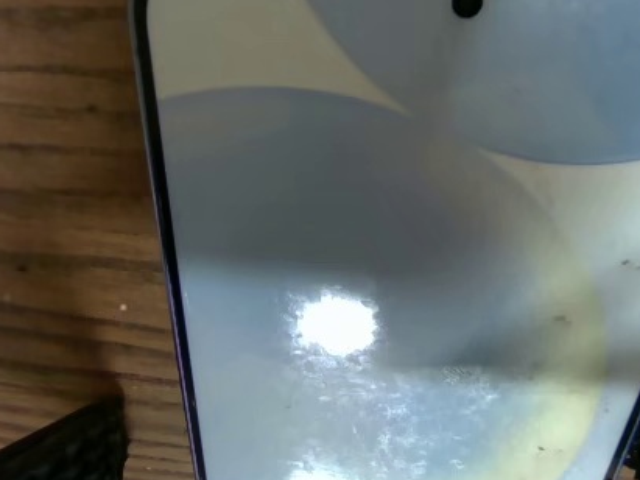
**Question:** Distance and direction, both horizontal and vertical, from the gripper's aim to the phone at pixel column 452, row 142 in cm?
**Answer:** right 1.2cm, up 5.7cm

